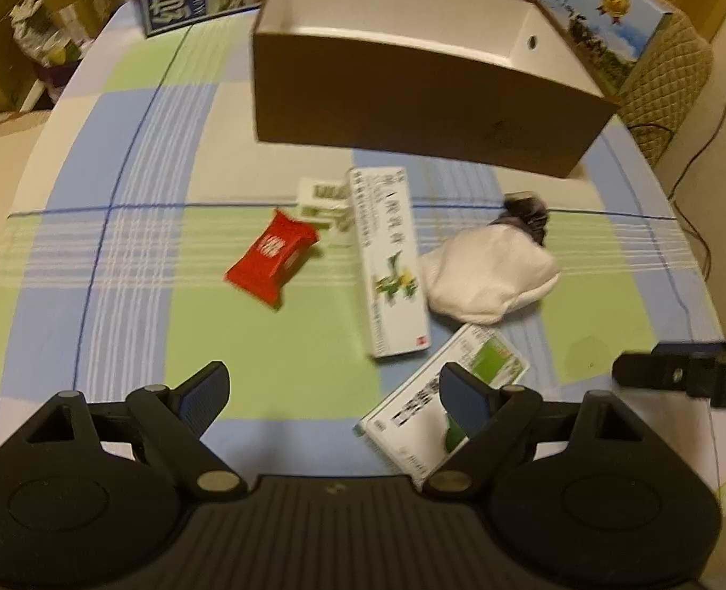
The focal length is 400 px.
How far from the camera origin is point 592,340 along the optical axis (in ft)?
1.023

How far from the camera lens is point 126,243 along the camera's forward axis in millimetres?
276

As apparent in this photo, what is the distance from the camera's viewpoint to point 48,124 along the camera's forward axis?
1.015ft

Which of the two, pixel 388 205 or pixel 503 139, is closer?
pixel 388 205

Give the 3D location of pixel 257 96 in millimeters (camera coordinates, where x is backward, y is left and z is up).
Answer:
(-290, 86, 164)

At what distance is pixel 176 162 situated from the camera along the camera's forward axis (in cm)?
31.6

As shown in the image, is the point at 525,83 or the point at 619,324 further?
the point at 619,324

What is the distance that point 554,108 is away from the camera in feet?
0.993

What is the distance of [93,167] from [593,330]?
1.609 ft

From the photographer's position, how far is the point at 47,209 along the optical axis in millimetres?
272

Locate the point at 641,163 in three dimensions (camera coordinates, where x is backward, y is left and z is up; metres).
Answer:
(-0.452, -0.412, 0.183)

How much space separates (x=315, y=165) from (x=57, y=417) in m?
0.309

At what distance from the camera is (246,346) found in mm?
263

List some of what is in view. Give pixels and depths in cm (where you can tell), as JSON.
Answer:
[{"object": "long white carton", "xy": [390, 262], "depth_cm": 25.7}, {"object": "green-and-white carton", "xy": [444, 404]}, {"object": "red packet", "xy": [272, 256], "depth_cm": 27.0}, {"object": "small white box", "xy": [321, 197], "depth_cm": 30.3}, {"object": "quilted chair", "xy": [674, 67]}, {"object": "brown cardboard box", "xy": [419, 93], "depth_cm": 29.5}]

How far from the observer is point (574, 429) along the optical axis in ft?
0.248

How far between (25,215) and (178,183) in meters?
0.162

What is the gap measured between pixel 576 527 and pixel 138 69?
1.750 ft

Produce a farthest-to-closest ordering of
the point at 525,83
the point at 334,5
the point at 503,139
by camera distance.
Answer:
the point at 334,5, the point at 503,139, the point at 525,83
